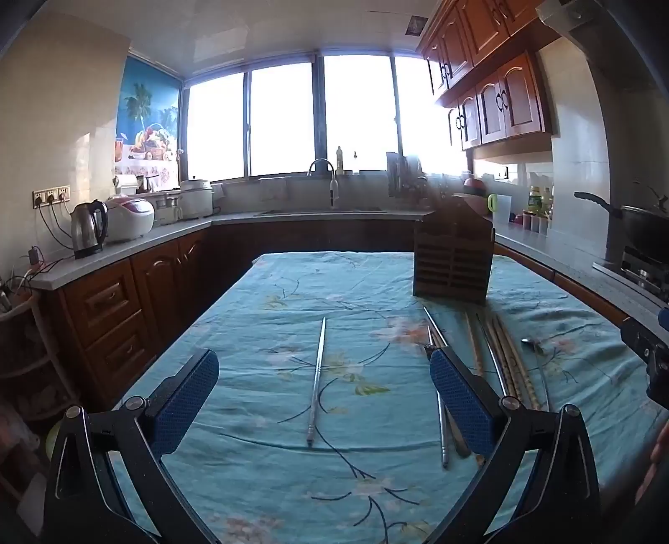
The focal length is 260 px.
1. Tell me which of the surface at (341, 464) and the surface at (495, 198) is more distant from the lens.
The surface at (495, 198).
2. From where the camera stands, is the surface at (344, 375) or the surface at (472, 183) closer?
Going with the surface at (344, 375).
3. What is the true 3D distance from the surface at (472, 183) to the surface at (341, 464), in millimetres?
Roughly 1983 millimetres.
4. Would you say the surface at (358, 308) is behind the surface at (314, 338), depth-wise, from the camera's view?
yes
5. Kindly provide the distance between the surface at (358, 308) and the surface at (495, 198). (Unit: millimetres)
approx 1283 millimetres
6. Estimate the true distance between the surface at (314, 338) and the surface at (105, 265). (Unit: millimetres)
That's roughly 868 millimetres.
